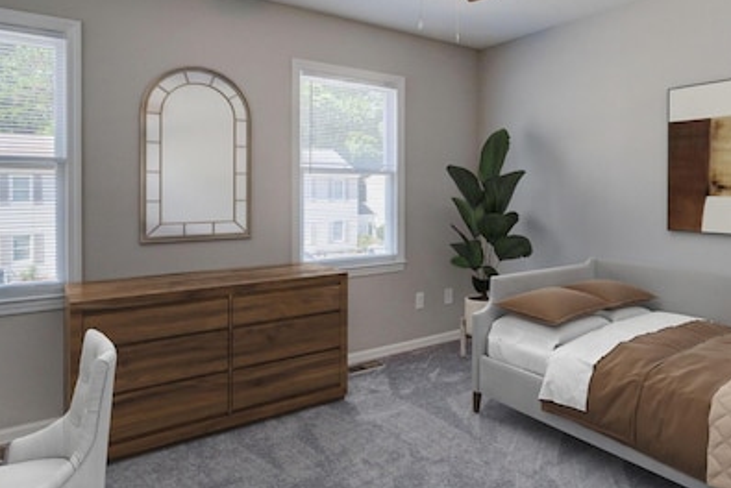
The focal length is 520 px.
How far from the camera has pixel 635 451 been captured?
2.36 meters

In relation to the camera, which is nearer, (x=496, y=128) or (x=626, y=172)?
(x=626, y=172)

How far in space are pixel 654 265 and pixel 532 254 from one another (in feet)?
3.23

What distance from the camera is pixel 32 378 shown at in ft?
9.84

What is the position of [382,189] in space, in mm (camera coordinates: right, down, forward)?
(150, -466, 4277)

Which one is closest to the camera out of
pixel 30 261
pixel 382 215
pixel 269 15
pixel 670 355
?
pixel 670 355

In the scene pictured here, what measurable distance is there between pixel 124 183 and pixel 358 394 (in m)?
1.97

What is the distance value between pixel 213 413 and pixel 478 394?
60.5 inches

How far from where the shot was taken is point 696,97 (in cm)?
307

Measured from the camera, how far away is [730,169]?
296cm

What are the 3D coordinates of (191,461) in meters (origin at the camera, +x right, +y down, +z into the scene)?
(-0.86, 1.08, 2.74)

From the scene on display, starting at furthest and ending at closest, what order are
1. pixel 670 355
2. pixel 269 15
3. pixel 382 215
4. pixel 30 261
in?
pixel 382 215 > pixel 269 15 > pixel 30 261 > pixel 670 355

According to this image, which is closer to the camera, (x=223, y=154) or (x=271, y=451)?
(x=271, y=451)

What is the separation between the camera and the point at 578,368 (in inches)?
99.7

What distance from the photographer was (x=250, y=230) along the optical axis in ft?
11.9

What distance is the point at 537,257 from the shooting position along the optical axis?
4.28 meters

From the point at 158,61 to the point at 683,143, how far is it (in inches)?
132

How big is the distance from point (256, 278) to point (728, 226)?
9.43ft

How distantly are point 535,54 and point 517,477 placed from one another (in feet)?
10.5

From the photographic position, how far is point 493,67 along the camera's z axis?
4522 millimetres

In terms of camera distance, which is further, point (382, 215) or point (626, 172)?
point (382, 215)

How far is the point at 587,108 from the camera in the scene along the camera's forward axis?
376 cm

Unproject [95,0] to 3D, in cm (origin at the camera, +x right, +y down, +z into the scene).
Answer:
(-155, -141, 298)
